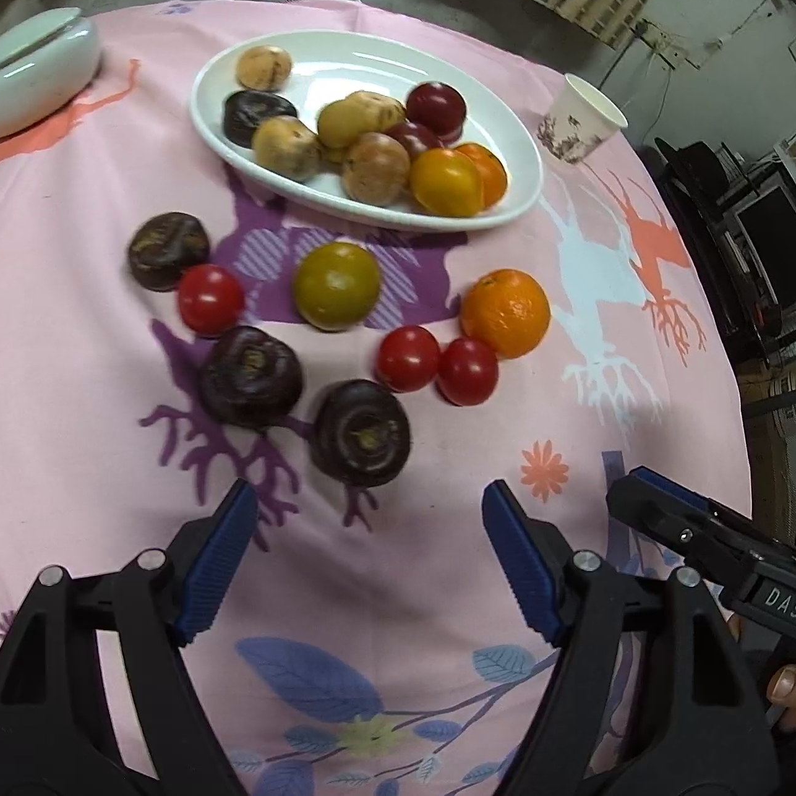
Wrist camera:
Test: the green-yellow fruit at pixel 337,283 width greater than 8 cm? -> No.
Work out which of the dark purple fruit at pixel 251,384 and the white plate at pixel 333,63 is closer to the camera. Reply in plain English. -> Between the dark purple fruit at pixel 251,384 and the white plate at pixel 333,63, the one closer to the camera is the dark purple fruit.
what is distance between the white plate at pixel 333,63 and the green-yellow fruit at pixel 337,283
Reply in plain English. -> Measured in 3D, the distance from the white plate at pixel 333,63 to the green-yellow fruit at pixel 337,283 is 25.1 cm.
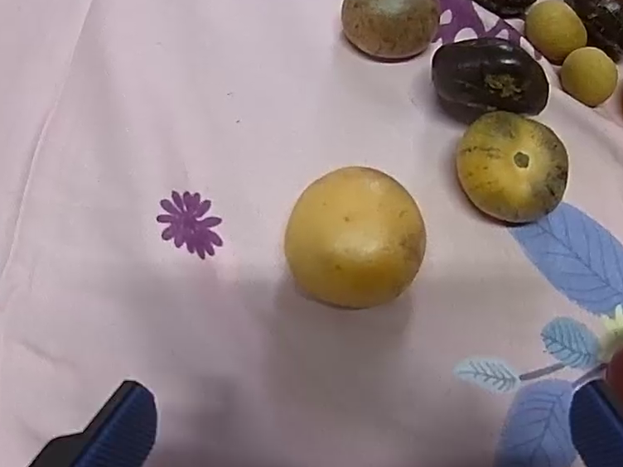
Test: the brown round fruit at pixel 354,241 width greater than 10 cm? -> No.
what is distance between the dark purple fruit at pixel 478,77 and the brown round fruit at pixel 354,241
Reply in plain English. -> Measured in 3D, the distance from the dark purple fruit at pixel 478,77 to the brown round fruit at pixel 354,241 is 7.4 cm.
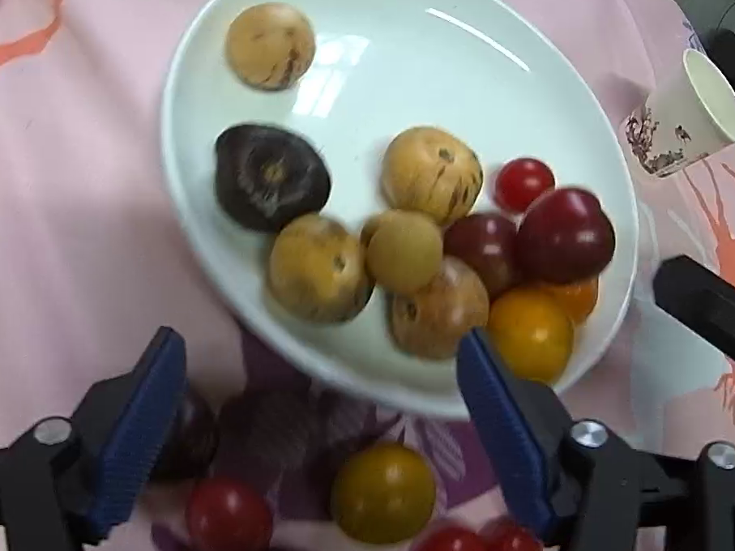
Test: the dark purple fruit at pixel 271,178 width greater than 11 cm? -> No.
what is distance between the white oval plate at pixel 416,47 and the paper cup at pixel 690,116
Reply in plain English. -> Measured in 3D, the distance from the white oval plate at pixel 416,47 to the paper cup at pixel 690,116 is 18.4 cm.
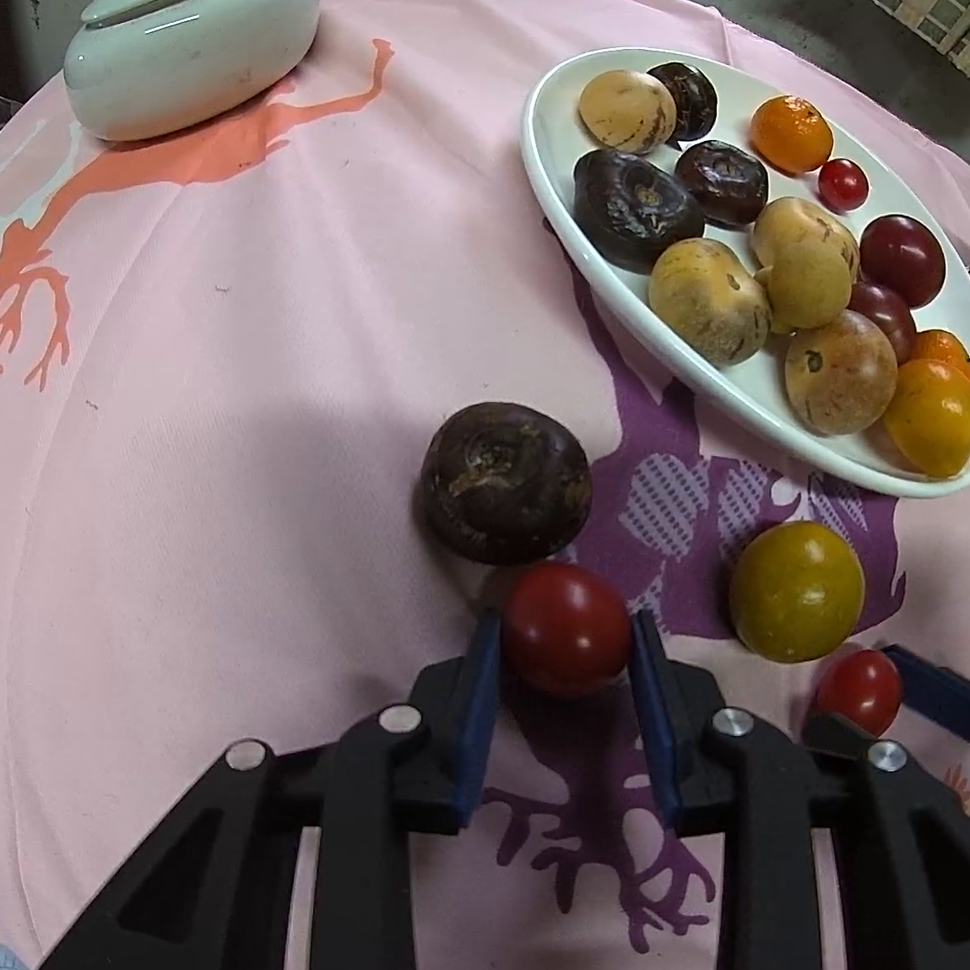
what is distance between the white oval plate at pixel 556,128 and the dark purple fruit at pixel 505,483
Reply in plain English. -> Measured in 3D, the distance from the white oval plate at pixel 556,128 to the dark purple fruit at pixel 505,483 is 14.7 cm.
